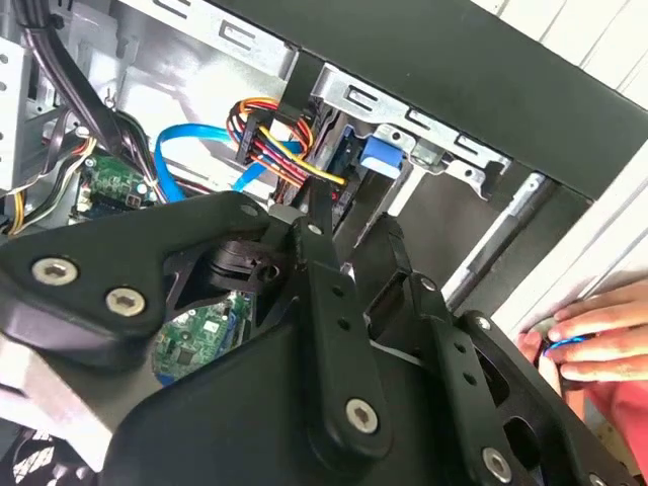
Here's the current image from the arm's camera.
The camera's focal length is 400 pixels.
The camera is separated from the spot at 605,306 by 15.6 inches.
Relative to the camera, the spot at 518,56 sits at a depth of 5.3 inches.
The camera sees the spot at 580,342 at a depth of 15.0 inches.
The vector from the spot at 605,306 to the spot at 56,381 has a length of 18.4 inches.
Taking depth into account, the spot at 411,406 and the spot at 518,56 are 4.7 inches apart.
